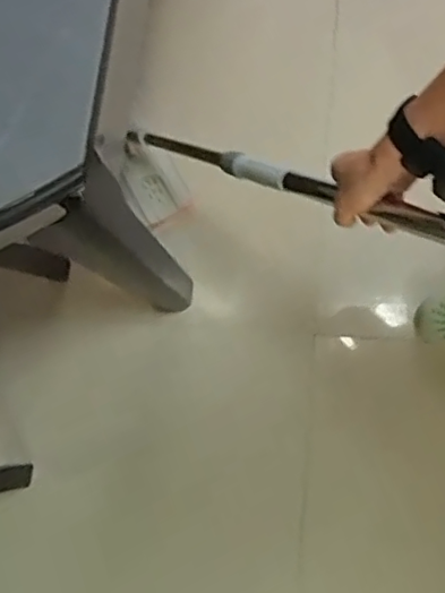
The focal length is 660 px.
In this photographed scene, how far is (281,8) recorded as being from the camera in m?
1.48

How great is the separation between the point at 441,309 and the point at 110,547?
2.919 feet

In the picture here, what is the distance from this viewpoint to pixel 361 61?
1.52 meters

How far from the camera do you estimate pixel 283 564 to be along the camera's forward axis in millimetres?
1434

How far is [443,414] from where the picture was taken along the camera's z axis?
1.44 m

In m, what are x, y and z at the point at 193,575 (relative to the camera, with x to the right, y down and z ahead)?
(-0.049, 0.574, 1.484)

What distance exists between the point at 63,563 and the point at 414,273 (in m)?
0.97

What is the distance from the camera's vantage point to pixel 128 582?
59.00 inches

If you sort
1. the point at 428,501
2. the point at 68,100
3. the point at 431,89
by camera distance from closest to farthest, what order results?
the point at 431,89, the point at 68,100, the point at 428,501

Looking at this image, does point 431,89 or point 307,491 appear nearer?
point 431,89

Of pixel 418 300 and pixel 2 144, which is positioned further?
pixel 418 300

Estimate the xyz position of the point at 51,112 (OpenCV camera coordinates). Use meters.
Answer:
(-0.147, -0.163, 0.589)

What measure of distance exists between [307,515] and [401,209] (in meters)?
1.06

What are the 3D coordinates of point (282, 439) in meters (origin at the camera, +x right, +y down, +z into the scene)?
(0.144, 0.319, 1.540)

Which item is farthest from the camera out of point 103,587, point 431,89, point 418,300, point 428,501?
point 103,587

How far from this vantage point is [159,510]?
5.157 ft

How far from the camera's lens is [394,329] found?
154.5 cm

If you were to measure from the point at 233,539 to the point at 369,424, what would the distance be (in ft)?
1.23

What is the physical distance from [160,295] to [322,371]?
0.51 m

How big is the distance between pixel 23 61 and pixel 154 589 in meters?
1.20

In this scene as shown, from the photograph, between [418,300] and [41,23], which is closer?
[41,23]

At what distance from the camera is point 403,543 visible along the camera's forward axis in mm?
1343

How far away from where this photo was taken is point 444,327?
1171 mm
